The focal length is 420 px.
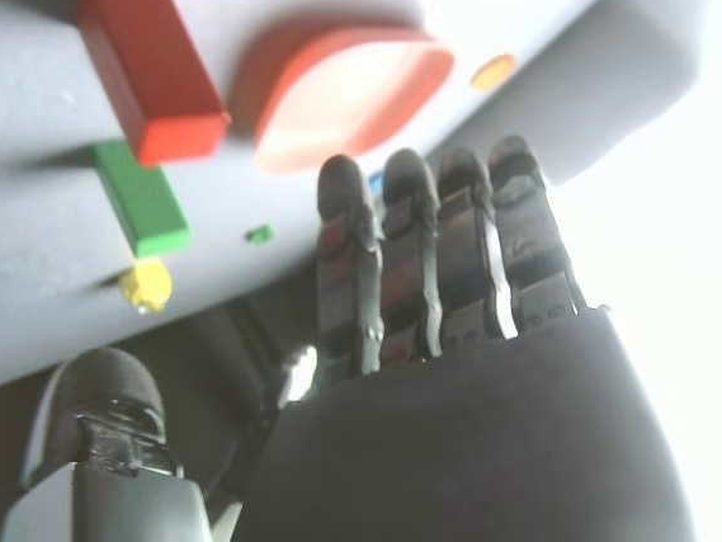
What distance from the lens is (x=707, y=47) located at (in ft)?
1.078

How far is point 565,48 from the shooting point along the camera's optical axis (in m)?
0.395

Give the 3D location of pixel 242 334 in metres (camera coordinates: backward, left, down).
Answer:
(-0.895, 0.248, 0.135)

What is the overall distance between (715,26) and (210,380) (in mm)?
875

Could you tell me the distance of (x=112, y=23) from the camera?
0.149 meters

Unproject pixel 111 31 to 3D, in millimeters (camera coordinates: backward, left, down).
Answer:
(-148, 83, -80)

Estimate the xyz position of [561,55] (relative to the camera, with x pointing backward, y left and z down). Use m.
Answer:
(-0.400, -0.192, -0.207)

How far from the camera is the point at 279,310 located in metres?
0.952

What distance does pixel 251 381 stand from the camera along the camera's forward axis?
861 millimetres

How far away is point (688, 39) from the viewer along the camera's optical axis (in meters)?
0.332

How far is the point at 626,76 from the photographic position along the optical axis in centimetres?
37.2

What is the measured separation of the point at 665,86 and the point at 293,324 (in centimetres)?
78.1

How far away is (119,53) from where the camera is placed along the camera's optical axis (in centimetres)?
14.8

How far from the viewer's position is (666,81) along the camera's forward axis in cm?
35.4
